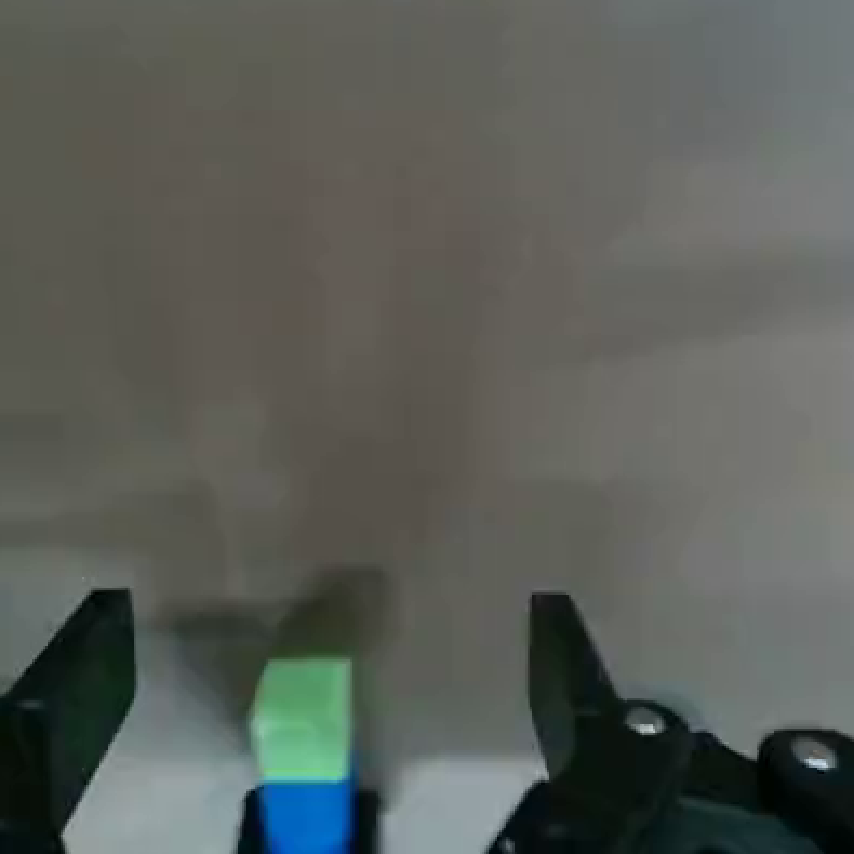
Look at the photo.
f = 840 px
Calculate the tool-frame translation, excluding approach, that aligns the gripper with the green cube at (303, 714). left 8 mm and down 30 mm
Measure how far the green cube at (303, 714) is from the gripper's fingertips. 36 mm
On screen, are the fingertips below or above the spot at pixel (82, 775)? above
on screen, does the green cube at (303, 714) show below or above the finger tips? below
